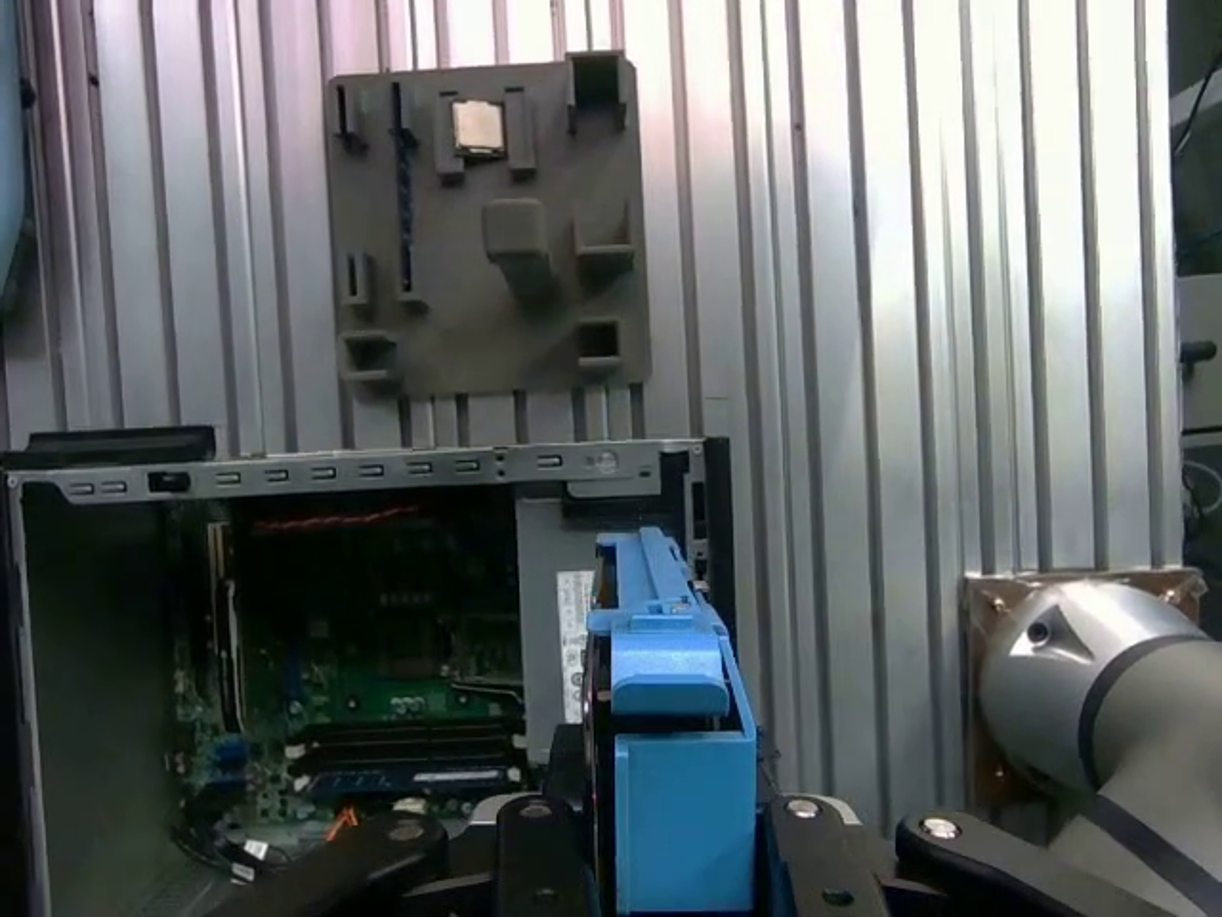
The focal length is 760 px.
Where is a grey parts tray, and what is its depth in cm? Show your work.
Position in the image: (485, 182)
Opposite edges: (478, 68), (496, 391)
Apparent size = √((496 − 478)² + (391 − 68)²) = 324 px
True size ≈ 21.7 cm
Depth = focal length × true size / apparent size = 760 × 21.7 / 324 = 50.9 cm
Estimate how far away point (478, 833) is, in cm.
11.4
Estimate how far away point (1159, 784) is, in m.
0.36
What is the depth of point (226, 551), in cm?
47.4
